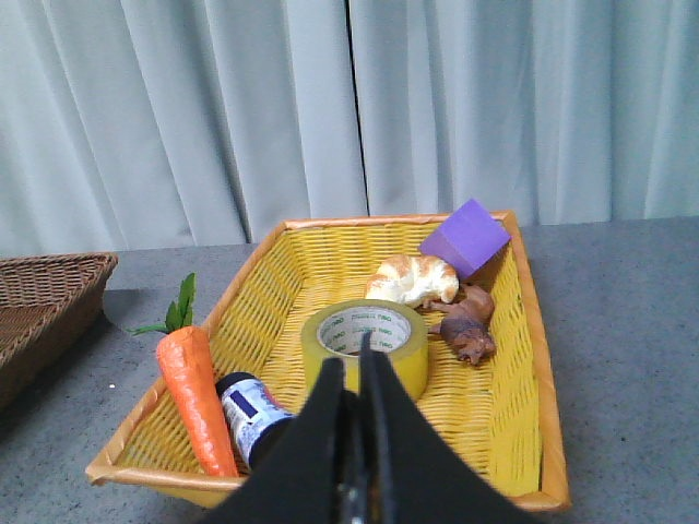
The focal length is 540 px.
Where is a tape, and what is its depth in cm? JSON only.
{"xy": [331, 333], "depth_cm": 49.1}
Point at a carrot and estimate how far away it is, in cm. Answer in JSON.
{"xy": [182, 354], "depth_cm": 40.8}
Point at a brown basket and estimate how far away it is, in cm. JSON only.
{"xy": [51, 292], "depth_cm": 68.2}
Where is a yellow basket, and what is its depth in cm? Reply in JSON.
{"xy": [494, 409], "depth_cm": 41.9}
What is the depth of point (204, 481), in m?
0.319
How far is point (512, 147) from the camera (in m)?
0.717
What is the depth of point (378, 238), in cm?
63.5
